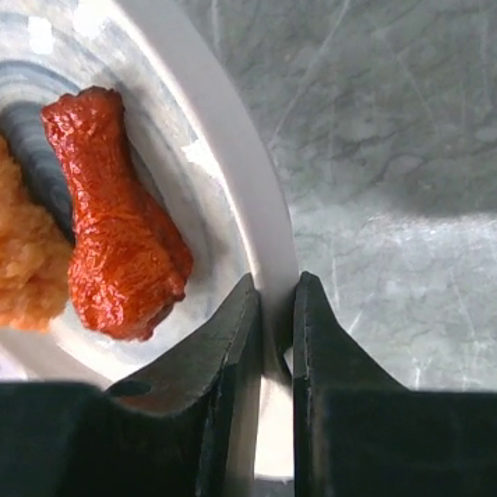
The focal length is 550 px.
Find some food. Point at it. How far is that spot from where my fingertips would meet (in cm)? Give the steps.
Where the fingertips would meet: pixel (280, 282), depth ≈ 14.9 cm
Food: pixel (130, 265), depth ≈ 14.0 cm
Forward = object depth − fingertip depth = 14.0 − 14.9 = -0.9 cm
Right of the fingertips ≈ -3.8 cm
Down from the fingertips ≈ -0.5 cm
Straight-line distance = √(forward² + right² + down²) = √((-0.9)² + (-3.8)² + (-0.5)²) = 3.9 cm
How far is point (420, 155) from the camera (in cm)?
23.3
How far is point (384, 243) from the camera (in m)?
0.261
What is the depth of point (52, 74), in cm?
15.2
